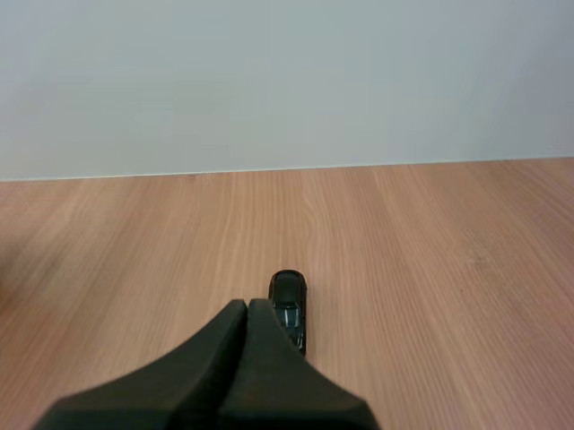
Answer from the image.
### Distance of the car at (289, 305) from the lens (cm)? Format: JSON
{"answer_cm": 23.3}

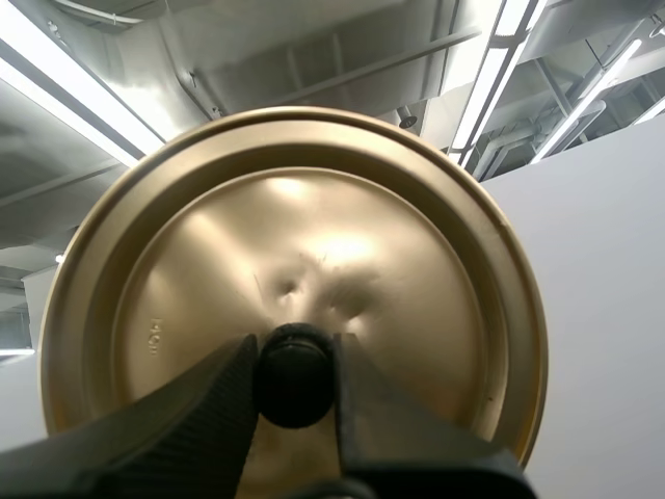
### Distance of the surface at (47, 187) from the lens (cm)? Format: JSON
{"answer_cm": 224.0}

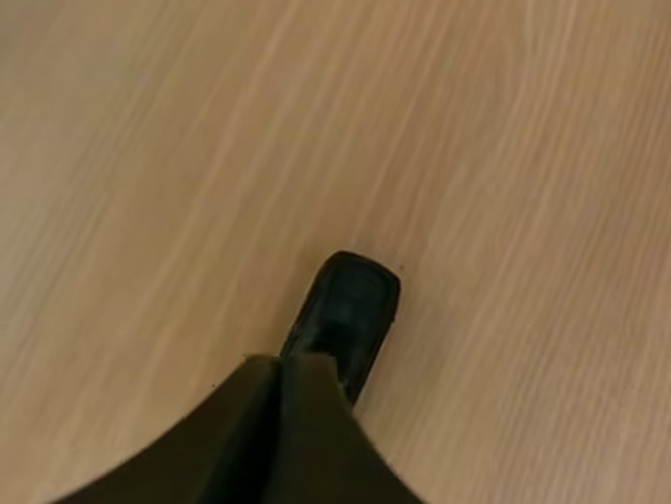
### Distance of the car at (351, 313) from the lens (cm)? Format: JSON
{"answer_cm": 29.3}

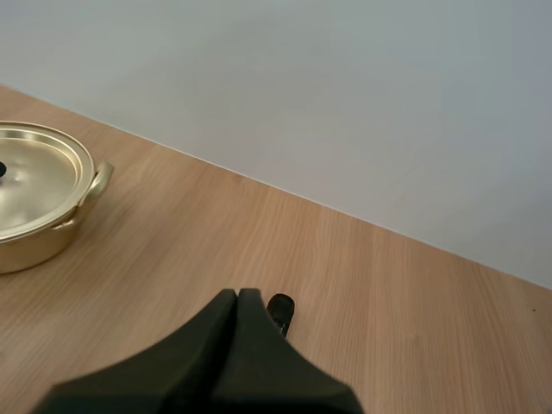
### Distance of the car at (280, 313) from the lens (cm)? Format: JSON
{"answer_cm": 33.1}

